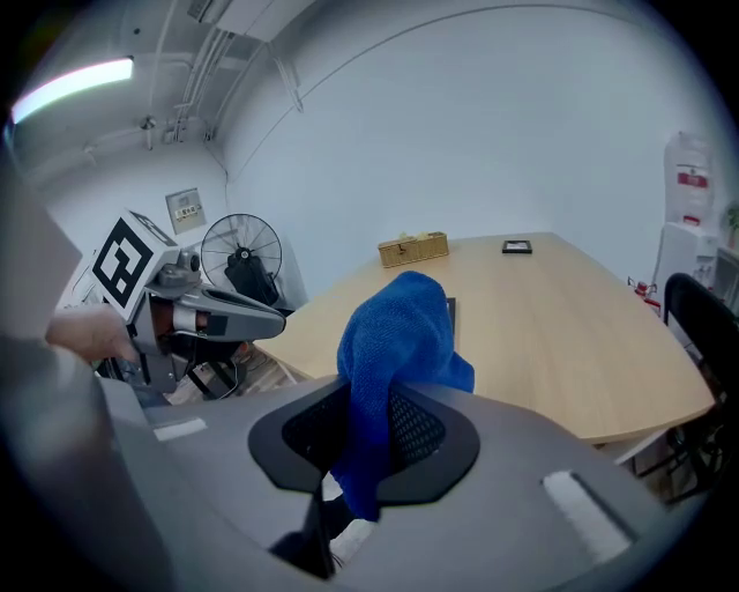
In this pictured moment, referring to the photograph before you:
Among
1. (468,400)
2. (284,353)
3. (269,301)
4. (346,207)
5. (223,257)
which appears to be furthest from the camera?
(269,301)

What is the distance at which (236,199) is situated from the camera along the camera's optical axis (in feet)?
6.641

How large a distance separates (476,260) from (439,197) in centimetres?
53.7

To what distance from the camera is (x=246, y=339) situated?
140 mm

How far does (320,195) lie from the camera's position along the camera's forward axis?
1323mm

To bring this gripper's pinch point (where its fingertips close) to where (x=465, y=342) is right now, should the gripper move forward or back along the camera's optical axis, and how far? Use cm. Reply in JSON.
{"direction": "forward", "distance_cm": 16.5}

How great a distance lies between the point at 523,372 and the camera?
180 millimetres

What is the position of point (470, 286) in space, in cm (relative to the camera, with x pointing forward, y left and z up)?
(43.8, -26.8, 1.3)

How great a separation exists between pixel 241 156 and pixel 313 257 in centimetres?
174.1

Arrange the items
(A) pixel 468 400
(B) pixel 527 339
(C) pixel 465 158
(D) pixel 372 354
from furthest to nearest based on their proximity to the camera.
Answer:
(C) pixel 465 158, (B) pixel 527 339, (D) pixel 372 354, (A) pixel 468 400

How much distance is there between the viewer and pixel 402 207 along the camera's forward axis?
1.050m

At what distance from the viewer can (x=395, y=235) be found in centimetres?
116.8

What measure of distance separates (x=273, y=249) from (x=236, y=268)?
516mm

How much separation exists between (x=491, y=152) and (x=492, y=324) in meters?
0.934

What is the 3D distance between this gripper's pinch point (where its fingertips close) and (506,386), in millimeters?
207

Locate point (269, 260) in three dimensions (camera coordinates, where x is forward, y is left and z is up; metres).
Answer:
(2.113, 1.363, 0.401)

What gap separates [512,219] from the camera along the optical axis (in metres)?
0.750

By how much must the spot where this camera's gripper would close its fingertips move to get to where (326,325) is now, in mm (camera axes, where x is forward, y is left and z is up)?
(355, 118, -42)

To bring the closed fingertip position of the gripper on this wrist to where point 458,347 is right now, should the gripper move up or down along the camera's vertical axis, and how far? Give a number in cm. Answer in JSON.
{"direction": "down", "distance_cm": 4.2}

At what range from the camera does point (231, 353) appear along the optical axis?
143 mm

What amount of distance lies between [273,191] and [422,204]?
1589 mm

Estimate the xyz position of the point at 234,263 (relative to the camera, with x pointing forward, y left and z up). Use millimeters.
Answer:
(1759, 1636, 332)

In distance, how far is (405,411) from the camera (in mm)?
76

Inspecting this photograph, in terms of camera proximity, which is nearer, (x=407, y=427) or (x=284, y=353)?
(x=407, y=427)

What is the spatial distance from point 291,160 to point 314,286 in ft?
4.277

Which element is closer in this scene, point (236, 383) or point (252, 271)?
point (236, 383)

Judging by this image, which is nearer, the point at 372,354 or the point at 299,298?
the point at 372,354
